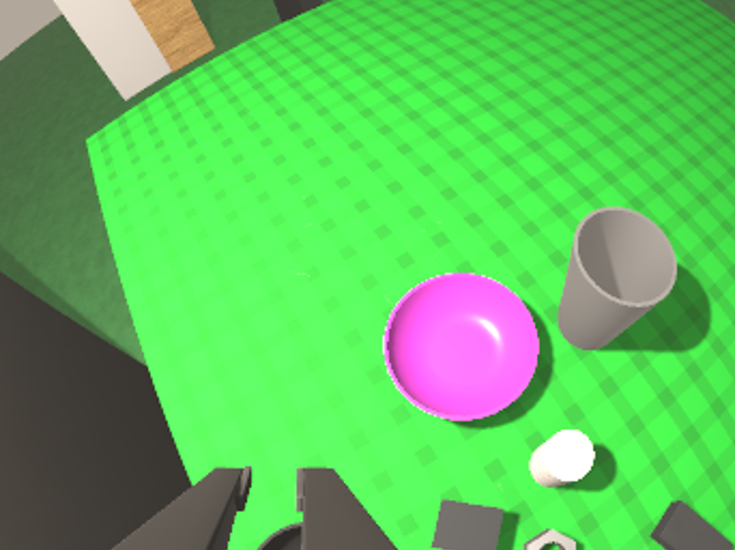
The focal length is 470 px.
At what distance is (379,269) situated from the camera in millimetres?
451

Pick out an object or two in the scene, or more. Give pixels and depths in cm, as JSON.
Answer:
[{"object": "cylinder", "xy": [561, 458], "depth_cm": 29.0}, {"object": "block", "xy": [467, 527], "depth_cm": 30.0}, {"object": "box", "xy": [690, 540], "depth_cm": 26.9}, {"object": "bowl", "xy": [460, 346], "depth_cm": 39.7}, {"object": "cup", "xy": [620, 269], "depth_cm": 35.8}]

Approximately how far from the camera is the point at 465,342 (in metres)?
0.398

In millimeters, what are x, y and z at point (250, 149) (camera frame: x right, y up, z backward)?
(-144, 160, -566)

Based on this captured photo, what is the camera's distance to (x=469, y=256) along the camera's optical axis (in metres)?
0.444

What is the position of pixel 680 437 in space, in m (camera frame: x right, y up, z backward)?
(0.275, -0.129, -0.329)

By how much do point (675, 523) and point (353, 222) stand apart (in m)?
0.409

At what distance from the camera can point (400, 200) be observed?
0.488m

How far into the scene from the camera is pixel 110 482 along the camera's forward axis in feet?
2.355

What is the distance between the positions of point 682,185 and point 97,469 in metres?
0.995

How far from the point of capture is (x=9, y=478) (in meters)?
0.474

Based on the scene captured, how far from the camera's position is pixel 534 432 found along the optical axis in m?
0.355

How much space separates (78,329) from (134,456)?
1.078ft

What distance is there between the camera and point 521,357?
14.55 inches
